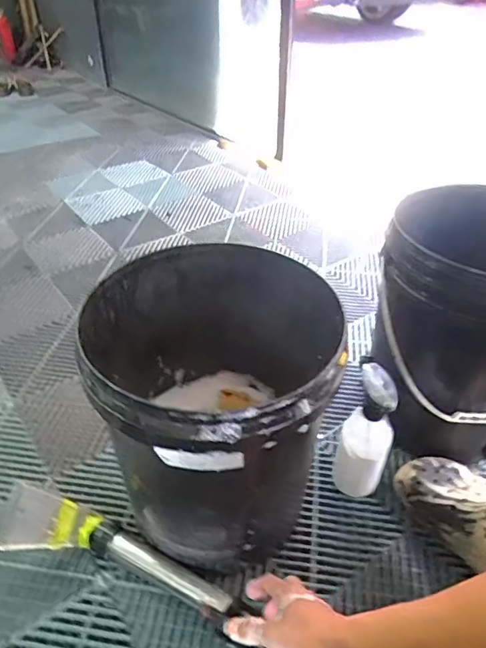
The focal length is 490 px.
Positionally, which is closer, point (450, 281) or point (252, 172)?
point (450, 281)

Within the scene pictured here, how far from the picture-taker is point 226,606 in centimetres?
61.8

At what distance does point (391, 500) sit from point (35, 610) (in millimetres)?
546

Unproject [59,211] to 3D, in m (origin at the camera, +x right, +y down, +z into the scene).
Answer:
(-0.562, -0.345, 1.514)

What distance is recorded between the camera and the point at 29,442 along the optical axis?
0.844 m

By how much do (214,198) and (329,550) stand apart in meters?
1.139

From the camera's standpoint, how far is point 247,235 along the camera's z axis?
4.656 ft

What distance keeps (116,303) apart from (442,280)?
1.356ft

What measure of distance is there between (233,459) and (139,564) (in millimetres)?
279

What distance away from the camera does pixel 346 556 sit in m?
0.707

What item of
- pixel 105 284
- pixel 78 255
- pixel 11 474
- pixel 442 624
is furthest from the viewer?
pixel 78 255

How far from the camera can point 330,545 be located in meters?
0.719

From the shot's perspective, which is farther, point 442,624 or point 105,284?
point 105,284

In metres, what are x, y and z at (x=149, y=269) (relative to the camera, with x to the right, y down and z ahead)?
(-0.124, -0.072, 0.653)

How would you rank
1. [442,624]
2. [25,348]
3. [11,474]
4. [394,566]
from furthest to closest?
1. [25,348]
2. [11,474]
3. [394,566]
4. [442,624]

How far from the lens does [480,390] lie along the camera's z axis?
72.6cm

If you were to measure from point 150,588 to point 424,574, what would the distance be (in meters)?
0.380

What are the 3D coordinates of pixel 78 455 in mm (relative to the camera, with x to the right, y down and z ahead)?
(-274, 218, 821)

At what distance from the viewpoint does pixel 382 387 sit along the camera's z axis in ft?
2.196

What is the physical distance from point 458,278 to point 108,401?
43.3 cm

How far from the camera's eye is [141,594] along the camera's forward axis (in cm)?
66.0

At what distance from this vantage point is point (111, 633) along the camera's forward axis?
623 millimetres

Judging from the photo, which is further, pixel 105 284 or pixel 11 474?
pixel 11 474
